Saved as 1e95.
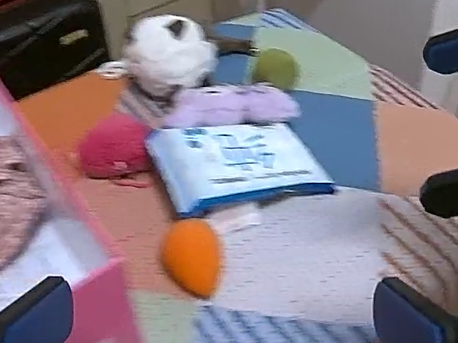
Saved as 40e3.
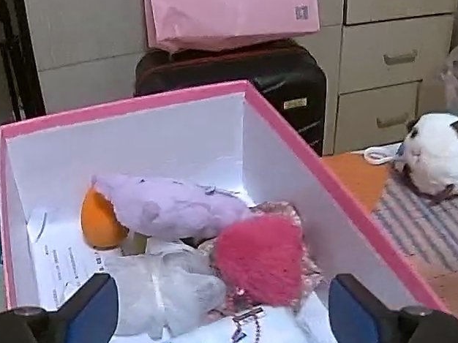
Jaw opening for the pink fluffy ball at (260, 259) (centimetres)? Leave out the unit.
6.1
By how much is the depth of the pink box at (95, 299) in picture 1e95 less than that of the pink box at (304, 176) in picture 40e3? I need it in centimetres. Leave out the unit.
12.6
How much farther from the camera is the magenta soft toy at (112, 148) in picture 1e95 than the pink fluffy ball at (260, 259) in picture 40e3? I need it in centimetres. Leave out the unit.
7.8
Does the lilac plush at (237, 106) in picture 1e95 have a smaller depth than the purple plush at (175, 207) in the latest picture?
Nope
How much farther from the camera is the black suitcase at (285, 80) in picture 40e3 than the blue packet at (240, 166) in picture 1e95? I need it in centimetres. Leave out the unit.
61.4
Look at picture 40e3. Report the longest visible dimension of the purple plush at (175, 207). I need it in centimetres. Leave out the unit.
9.4
